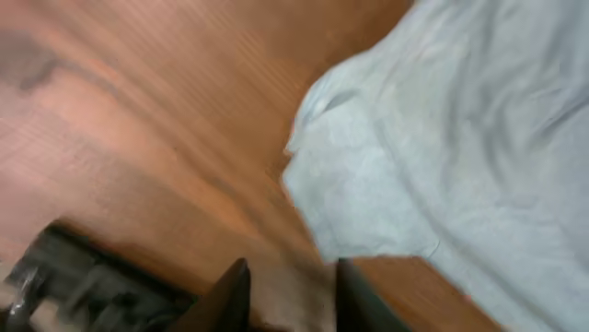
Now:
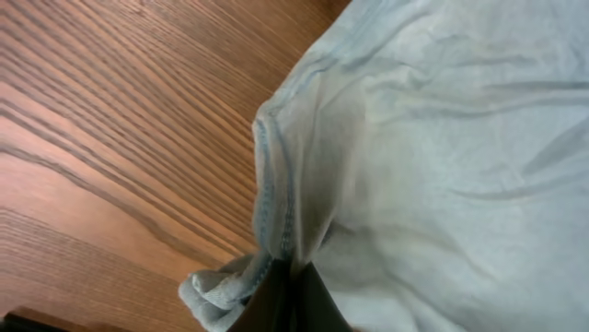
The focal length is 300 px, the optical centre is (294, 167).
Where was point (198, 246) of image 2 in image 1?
[223, 175]
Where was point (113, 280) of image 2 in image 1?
[145, 200]
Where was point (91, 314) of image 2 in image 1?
[122, 232]
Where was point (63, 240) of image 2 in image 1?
[107, 156]
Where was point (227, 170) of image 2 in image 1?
[255, 105]
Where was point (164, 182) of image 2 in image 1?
[199, 110]
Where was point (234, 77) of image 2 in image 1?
[267, 21]
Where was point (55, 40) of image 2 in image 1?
out of view
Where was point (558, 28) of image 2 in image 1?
out of view
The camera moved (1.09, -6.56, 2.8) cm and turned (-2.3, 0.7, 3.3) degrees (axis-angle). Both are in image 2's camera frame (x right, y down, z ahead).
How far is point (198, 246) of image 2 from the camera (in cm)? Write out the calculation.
Same point in image 1: (223, 175)
Lens distortion: small
Without the rotation = (223, 175) rotated by (2.3, -0.7, -3.3) degrees = (219, 167)
Parallax in y = 167 - 246 = -79 px
Pixels from centre = 167 - 167 = 0 px
Depth = (focal length * move down - pixels from centre * move ahead) / parallax = (300 * (-6.56) - 0 * 2.8) / (-79) = (-1968 - 0) / (-79) = -1968 / (-79) = 24.9 cm
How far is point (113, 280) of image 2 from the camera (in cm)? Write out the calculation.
Same point in image 1: (145, 200)
Lens distortion: small
Without the rotation = (145, 200) rotated by (2.3, -0.7, -3.3) degrees = (143, 197)
Parallax in y = 197 - 280 = -83 px
Pixels from centre = 197 - 167 = 30 px
Depth = (focal length * move down - pixels from centre * move ahead) / parallax = (300 * (-6.56) - 30 * 2.8) / (-83) = (-1968 - 84) / (-83) = -2052 / (-83) = 24.7 cm
